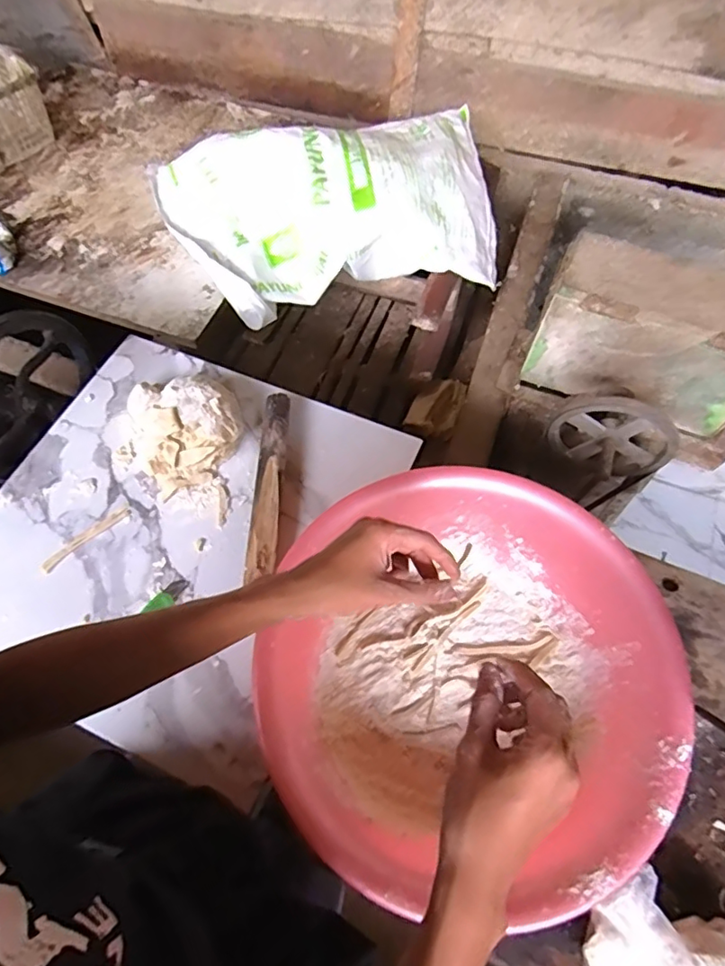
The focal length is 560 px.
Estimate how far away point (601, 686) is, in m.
0.53
